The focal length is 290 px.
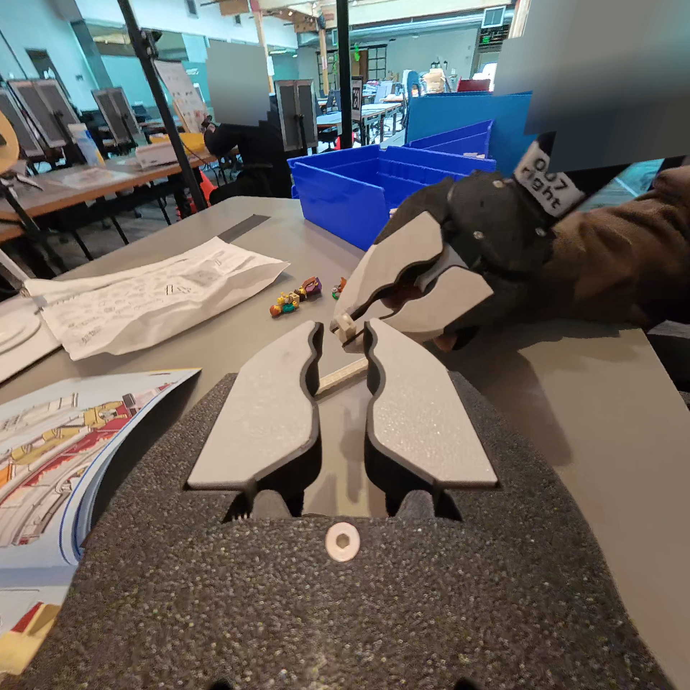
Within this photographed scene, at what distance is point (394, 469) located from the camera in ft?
0.224

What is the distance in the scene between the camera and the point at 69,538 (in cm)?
14.0

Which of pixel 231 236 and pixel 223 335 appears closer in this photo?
pixel 223 335

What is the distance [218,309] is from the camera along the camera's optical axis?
0.340 m

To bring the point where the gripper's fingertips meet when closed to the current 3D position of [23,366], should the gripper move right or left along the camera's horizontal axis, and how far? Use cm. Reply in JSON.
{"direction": "left", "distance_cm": 32.1}

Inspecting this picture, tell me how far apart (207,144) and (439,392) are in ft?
8.046

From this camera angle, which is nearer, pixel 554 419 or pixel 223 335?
pixel 554 419

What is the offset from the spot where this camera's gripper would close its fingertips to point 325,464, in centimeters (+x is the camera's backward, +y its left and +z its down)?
(-5.7, 1.3, 9.3)

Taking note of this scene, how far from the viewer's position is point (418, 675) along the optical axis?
37mm

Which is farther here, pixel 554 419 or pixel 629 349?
pixel 629 349

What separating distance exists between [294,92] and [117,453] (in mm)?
1958

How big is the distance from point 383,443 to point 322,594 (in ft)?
0.110

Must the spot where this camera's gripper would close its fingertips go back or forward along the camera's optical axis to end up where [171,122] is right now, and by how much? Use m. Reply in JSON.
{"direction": "forward", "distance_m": 0.456}

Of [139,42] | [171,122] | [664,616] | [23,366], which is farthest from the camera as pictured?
[171,122]

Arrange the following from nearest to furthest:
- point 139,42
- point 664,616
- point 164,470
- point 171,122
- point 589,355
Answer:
point 164,470 → point 664,616 → point 589,355 → point 139,42 → point 171,122

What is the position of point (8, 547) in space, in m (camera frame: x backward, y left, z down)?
(-0.141, 0.164, 0.098)

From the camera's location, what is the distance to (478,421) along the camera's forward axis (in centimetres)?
7.7

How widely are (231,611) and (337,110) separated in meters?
6.242

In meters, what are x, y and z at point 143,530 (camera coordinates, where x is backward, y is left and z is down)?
(-0.055, 0.038, 0.035)

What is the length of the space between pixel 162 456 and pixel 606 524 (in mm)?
229

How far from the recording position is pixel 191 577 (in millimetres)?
45

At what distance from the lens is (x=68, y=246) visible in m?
2.846

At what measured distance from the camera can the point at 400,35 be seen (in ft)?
16.058

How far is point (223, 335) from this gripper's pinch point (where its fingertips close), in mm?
218

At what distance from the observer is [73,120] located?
1841 mm

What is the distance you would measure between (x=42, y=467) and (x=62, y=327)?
232 mm

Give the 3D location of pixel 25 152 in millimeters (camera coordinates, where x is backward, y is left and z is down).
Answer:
(-1701, 1876, -1133)
